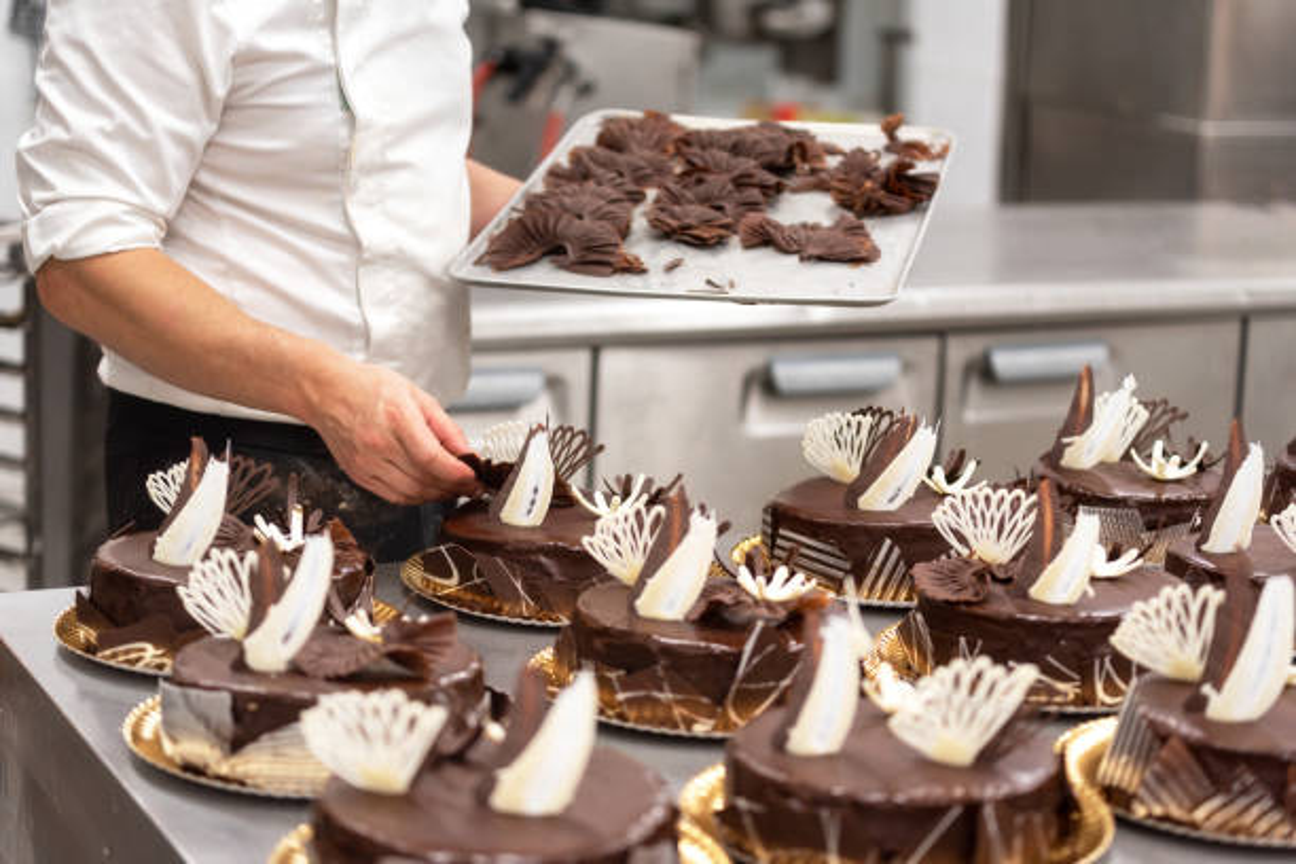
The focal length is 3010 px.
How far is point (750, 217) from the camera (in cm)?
314.8
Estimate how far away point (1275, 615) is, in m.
2.333
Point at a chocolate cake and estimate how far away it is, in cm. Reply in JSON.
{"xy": [297, 668], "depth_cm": 237.0}
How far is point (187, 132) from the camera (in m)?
2.893
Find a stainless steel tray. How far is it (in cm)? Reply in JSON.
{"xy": [729, 259], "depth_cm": 310.1}
